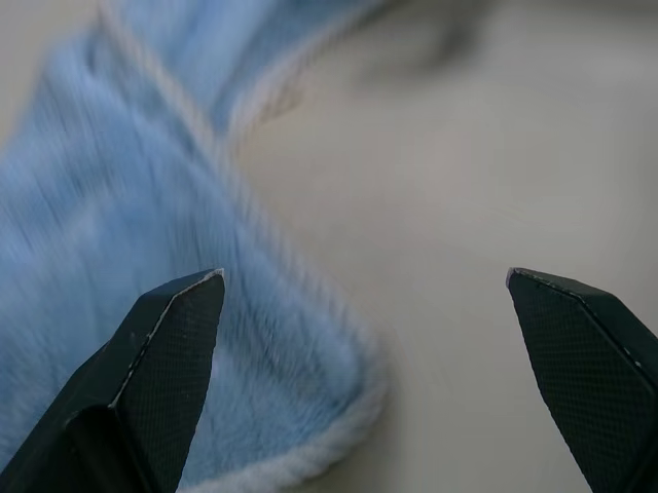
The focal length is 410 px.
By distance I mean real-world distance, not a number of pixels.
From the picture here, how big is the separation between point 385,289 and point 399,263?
1.3 cm

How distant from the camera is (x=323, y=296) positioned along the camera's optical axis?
0.142 m

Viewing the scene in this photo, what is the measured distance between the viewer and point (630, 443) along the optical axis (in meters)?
0.060

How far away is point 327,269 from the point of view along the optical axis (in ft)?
0.491

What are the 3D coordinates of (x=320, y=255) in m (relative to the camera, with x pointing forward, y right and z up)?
(0.153, -0.004, -0.002)

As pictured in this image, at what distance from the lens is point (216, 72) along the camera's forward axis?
0.691 feet

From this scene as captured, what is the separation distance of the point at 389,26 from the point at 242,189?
0.148m

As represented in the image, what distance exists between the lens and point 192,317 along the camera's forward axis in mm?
82

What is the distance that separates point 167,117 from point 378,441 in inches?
5.96

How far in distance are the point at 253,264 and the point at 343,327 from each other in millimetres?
37

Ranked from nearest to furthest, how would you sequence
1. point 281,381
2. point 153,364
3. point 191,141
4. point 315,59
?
point 153,364 → point 281,381 → point 191,141 → point 315,59

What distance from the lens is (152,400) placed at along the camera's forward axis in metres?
0.063

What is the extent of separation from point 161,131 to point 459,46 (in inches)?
6.53

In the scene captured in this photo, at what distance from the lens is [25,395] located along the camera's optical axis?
0.119 m

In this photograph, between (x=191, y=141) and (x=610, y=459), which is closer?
(x=610, y=459)

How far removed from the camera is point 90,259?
0.143 metres

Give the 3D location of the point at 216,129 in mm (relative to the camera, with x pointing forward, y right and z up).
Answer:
(188, -53, 55)

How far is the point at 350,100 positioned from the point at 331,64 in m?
0.031

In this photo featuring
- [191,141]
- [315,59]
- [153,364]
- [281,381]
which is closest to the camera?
[153,364]

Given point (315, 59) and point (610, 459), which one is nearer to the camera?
point (610, 459)

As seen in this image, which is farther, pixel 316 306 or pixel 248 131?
pixel 248 131

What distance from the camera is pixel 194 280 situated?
86mm

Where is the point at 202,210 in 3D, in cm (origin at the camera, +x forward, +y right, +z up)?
(15.1, -4.8, 1.4)
